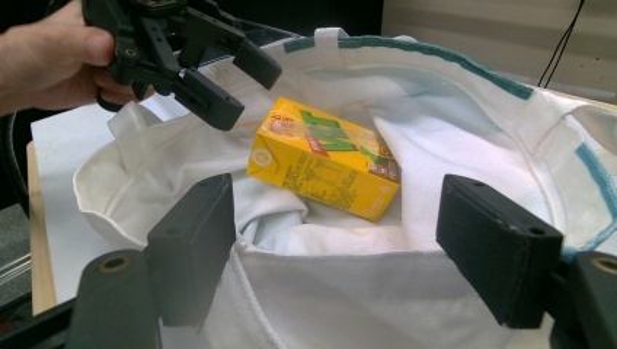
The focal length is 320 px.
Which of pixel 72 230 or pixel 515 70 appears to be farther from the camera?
pixel 515 70

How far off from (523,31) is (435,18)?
32.6 centimetres

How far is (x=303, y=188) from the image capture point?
23.0cm

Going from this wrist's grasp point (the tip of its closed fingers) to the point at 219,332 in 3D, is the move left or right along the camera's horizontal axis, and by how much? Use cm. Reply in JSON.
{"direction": "left", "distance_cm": 3.8}

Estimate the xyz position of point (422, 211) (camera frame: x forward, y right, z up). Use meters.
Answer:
(0.173, 0.063, -0.021)

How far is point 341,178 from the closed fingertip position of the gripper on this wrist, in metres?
0.11

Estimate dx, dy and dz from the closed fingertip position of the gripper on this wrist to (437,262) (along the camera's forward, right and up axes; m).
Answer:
(0.002, 0.038, -0.026)

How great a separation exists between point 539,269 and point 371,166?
0.16m

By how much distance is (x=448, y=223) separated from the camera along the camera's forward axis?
0.296ft

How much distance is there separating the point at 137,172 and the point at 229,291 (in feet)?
0.58

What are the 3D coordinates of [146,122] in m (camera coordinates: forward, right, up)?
(0.242, -0.124, 0.039)

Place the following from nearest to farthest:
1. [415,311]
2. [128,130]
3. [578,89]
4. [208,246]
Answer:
[208,246] → [415,311] → [128,130] → [578,89]

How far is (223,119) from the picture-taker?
19.6 centimetres

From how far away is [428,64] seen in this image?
0.795 ft

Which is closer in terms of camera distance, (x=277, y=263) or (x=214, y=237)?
(x=214, y=237)

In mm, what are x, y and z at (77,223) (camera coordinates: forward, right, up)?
(297, -218, -47)

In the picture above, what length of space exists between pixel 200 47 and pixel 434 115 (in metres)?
0.19

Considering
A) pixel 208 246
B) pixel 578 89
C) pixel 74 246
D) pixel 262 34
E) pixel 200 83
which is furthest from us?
pixel 578 89

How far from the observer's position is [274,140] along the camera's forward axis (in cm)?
21.3

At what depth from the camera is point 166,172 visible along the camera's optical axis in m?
0.26

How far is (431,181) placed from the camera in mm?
181

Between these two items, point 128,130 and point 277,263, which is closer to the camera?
point 277,263

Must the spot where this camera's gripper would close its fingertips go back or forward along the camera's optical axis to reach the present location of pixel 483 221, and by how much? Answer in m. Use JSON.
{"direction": "back", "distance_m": 0.037}

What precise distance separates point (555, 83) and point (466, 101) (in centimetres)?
130.3

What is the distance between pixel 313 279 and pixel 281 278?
0.043ft

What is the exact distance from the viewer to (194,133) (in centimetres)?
27.4

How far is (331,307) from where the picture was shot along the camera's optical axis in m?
0.13
